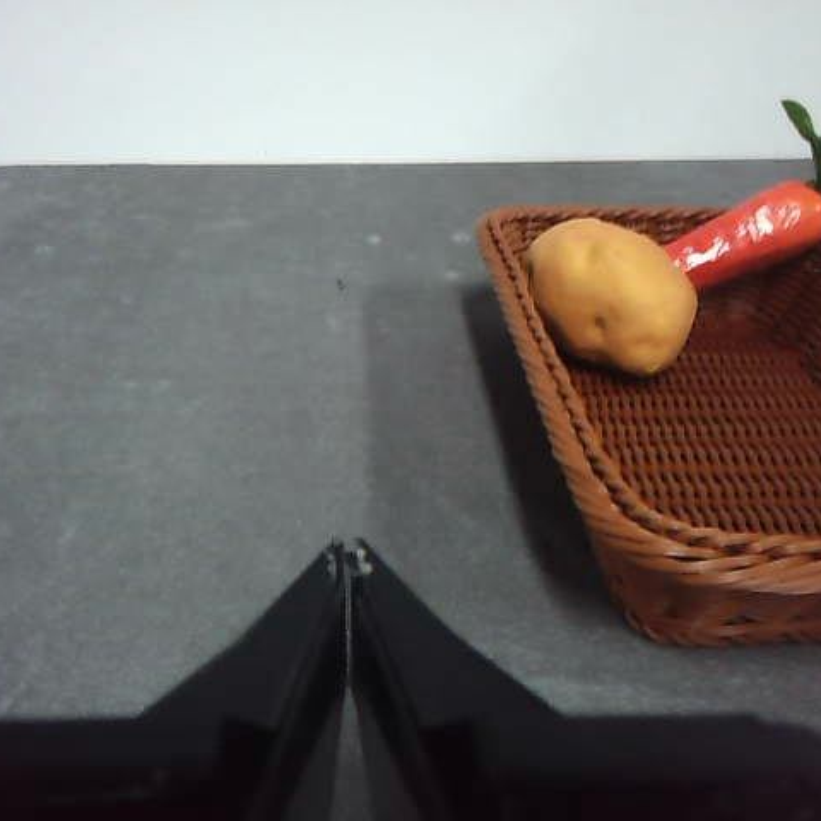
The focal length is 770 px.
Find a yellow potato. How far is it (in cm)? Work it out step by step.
Location: (614, 300)
Endpoints: (528, 264), (690, 325)
Size in pixels = √((690 - 528)² + (325 - 264)²) = 173 px
True size ≈ 8.0 cm
Depth = focal length × true size / size in pixels = 770 × 8.0 / 173 = 35.6 cm
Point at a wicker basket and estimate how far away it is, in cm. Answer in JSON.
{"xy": [724, 474], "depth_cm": 32.3}
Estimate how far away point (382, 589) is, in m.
0.110
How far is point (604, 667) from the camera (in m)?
0.254
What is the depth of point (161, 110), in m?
0.694
